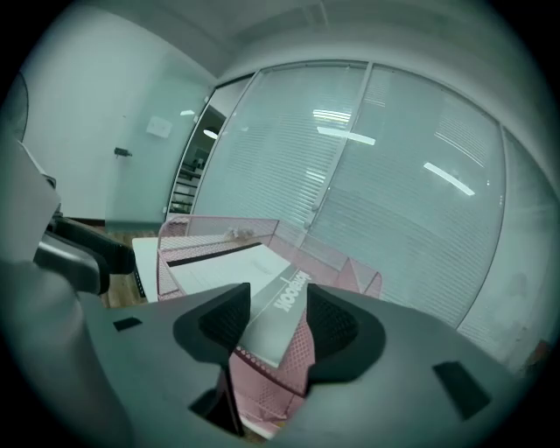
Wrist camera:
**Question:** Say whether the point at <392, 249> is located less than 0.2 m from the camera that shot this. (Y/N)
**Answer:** N

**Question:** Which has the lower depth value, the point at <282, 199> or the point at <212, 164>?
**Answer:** The point at <282, 199>

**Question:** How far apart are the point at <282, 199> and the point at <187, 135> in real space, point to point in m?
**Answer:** 1.718 m

